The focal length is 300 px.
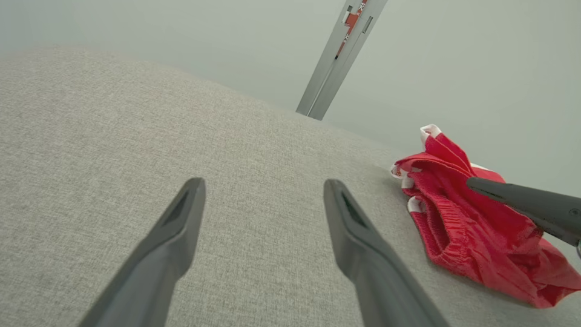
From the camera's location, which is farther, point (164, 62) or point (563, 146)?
point (563, 146)

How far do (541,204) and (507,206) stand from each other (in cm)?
3.8

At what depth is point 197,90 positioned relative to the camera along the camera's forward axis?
14.67 inches

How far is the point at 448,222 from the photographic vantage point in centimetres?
26.5

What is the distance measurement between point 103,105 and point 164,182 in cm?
12.0

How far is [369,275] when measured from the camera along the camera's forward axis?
0.240ft

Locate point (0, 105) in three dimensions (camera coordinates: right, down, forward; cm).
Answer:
(-24.9, -5.1, 22.2)

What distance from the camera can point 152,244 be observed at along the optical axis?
0.240 ft

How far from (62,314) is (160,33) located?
668 millimetres

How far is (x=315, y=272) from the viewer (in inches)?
8.40

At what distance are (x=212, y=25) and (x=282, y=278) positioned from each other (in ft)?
2.026

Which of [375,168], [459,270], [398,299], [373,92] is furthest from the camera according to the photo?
[373,92]

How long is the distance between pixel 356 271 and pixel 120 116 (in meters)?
0.266

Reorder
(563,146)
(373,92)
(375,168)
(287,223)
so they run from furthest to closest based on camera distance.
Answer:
(563,146)
(373,92)
(375,168)
(287,223)

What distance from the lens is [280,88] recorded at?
28.91 inches

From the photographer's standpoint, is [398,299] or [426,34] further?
[426,34]

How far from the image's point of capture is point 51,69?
29.3cm

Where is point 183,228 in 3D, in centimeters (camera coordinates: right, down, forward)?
(-3.0, 1.8, 8.0)

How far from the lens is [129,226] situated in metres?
0.182

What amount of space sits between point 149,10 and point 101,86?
17.02 inches

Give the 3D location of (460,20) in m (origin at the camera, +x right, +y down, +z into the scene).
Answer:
(0.353, -0.299, 0.660)

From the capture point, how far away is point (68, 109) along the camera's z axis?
246 mm
